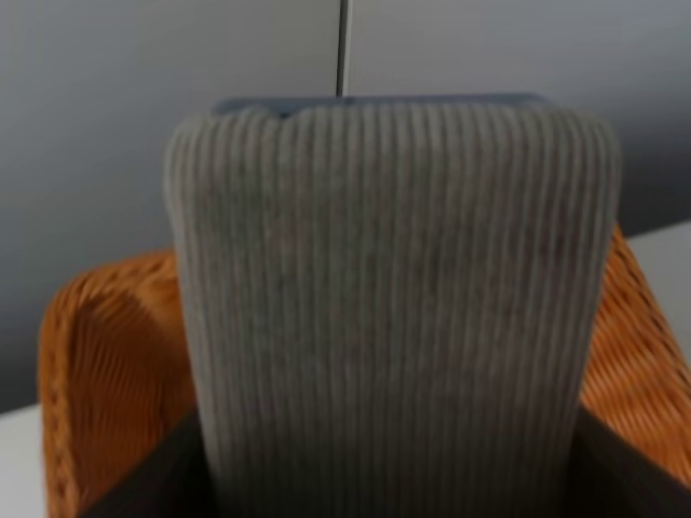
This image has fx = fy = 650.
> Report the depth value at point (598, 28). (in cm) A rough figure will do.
About 52 centimetres.
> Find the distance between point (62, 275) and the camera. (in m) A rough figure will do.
Estimated at 0.49 metres.
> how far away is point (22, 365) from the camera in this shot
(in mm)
Somewhere near 536 millimetres.
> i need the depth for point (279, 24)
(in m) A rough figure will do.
Depth: 0.43 metres.
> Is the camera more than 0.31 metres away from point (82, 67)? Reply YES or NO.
YES
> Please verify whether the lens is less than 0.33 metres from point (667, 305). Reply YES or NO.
NO
